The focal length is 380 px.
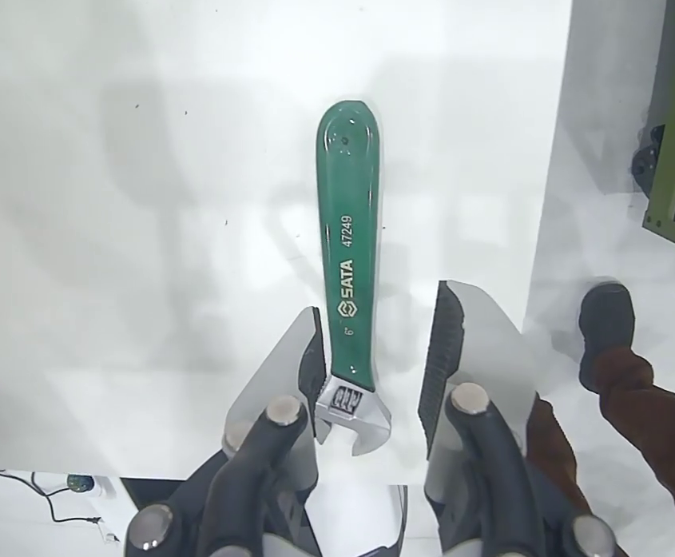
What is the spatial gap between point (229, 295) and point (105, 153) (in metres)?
0.070

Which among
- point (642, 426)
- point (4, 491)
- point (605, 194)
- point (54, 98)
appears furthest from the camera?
point (4, 491)

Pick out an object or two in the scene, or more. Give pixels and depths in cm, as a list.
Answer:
- wrench (351, 228): 14.1 cm

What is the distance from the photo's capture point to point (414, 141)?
0.445 ft

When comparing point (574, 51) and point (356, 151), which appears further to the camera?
point (574, 51)

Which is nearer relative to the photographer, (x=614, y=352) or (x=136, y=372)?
(x=136, y=372)

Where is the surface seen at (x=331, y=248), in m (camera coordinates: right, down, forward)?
(-0.003, -0.011, 0.145)

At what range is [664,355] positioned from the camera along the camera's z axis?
780 mm

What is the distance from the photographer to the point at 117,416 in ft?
0.701

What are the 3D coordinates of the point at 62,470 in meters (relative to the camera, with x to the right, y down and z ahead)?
(-0.173, 0.119, 0.240)

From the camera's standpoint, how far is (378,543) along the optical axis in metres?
0.657

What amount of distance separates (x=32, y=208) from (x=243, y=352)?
0.105 m

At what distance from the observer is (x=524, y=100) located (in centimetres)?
12.4

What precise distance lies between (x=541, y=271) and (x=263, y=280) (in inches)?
29.20

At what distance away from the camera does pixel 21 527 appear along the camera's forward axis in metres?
1.322

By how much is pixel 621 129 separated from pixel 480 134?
724 millimetres

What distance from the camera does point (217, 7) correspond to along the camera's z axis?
13.1 cm

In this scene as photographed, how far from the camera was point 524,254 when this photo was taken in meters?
0.143
